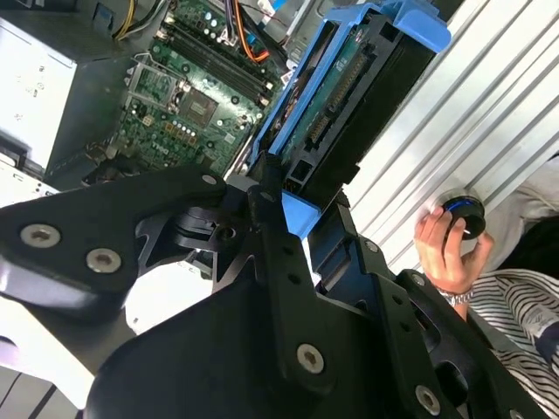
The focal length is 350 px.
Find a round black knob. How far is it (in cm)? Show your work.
Position in the image: (465, 207)
Opposite edges: (458, 196), (478, 236)
Span in pixels = √((478 − 458)² + (236 − 196)²) = 45 px
Actual span ≈ 6.2 cm
Distance from the camera = focal length × actual span / span in pixels = 350 × 6.2 / 45 = 48.2 cm
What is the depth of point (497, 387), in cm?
8.2
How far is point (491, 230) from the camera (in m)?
0.76
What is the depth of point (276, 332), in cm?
6.5
